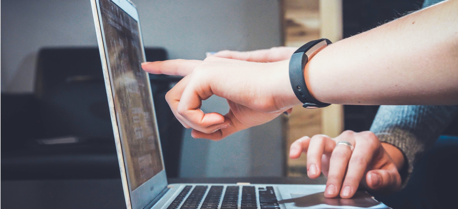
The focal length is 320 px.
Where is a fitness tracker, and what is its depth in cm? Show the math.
Position in the image: (298, 72)
Edge pixels: (303, 106), (307, 43)
Span in the image = √((307 - 303)² + (106 - 43)²) = 63 px
Physical span ≈ 6.9 cm
Distance from the camera = focal length · physical span / span in the image = 320 · 6.9 / 63 = 35.0 cm
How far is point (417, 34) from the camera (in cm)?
28.2
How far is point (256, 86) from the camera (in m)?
0.358
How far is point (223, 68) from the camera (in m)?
0.364
